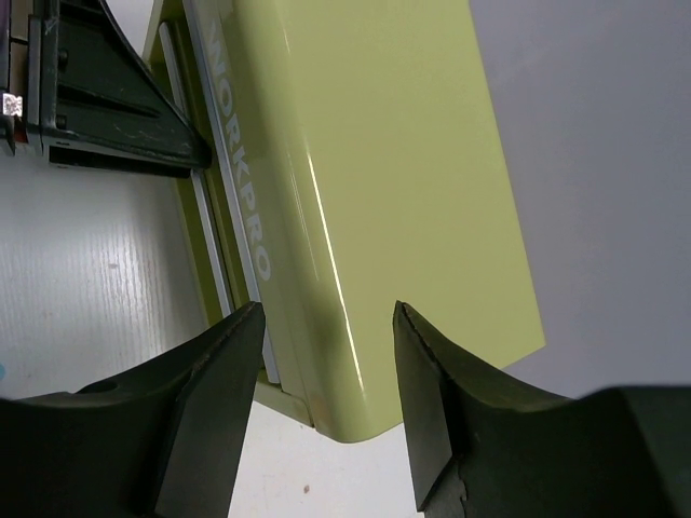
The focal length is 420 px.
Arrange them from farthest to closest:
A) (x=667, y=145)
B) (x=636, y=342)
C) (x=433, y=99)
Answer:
(x=636, y=342)
(x=667, y=145)
(x=433, y=99)

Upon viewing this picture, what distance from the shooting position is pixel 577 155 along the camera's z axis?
0.394 meters

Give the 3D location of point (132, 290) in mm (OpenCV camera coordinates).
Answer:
(-163, 19, 320)

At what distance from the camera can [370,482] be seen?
1.344 feet

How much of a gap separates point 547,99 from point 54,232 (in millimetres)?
445

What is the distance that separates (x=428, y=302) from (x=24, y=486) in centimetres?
17.5

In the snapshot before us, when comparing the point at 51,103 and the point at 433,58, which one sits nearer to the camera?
the point at 51,103

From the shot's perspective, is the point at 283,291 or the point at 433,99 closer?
the point at 283,291

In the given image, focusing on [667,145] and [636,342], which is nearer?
[667,145]

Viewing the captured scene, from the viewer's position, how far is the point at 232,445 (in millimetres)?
110

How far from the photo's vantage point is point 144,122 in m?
0.215

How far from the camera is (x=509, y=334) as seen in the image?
0.748 ft

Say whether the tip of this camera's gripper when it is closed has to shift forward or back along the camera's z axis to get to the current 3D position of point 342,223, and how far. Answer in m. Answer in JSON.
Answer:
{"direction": "forward", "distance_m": 0.035}

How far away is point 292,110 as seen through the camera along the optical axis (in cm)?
17.9

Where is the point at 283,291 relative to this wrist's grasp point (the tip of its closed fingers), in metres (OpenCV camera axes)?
(-0.023, -0.004, 0.047)

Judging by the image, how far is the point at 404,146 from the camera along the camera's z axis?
0.205 metres

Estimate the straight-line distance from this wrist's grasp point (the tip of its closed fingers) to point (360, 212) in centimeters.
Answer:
5.8

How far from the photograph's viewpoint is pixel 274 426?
366mm

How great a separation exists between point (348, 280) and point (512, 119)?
1.169 feet

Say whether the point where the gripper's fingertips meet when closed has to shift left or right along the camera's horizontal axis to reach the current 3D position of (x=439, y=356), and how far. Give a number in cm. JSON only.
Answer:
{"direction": "right", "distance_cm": 2.7}

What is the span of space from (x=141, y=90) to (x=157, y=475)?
0.205m

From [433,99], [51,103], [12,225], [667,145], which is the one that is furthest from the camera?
[667,145]

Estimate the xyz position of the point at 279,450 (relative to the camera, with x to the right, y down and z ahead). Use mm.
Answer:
(-58, 161, 366)

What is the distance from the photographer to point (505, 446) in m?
0.051

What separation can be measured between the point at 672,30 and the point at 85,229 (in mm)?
467

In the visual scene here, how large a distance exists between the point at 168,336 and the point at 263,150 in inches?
8.08

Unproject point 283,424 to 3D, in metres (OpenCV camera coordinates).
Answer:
(-0.055, 0.140, 0.370)
